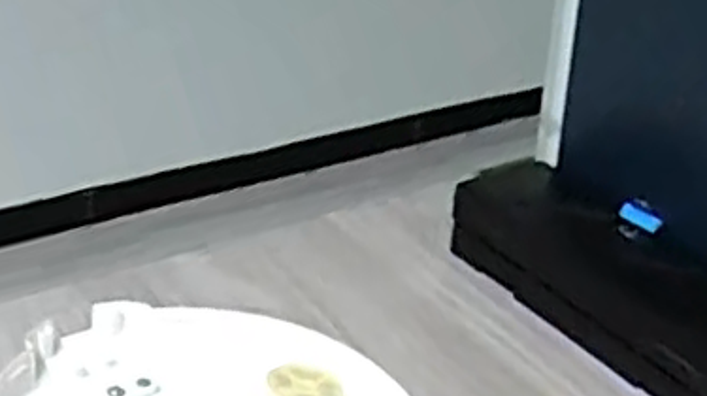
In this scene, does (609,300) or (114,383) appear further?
(609,300)

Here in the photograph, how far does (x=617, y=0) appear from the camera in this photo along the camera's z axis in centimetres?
70.7

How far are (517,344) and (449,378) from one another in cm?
6.1

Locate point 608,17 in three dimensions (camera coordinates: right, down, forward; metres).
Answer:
(0.166, -0.118, 0.715)

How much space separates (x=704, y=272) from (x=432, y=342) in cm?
17.7

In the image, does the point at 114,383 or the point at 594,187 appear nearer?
the point at 114,383

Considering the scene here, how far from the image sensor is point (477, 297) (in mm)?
722

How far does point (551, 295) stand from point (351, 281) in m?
0.133

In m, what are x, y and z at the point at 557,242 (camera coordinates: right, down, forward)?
(0.138, 0.030, 0.744)

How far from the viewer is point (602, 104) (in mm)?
744

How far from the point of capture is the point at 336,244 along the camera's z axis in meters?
0.738

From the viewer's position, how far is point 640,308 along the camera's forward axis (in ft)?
2.242

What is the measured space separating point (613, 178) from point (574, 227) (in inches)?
1.70

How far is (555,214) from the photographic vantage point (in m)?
0.756

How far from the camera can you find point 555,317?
707mm

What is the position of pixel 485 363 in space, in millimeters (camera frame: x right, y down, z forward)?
(79, 99, 657)

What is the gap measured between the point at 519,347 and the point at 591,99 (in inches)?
7.23

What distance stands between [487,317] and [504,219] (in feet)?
0.300

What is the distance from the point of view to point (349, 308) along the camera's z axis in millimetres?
677

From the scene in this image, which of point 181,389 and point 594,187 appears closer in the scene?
point 181,389

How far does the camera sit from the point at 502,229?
0.761 m
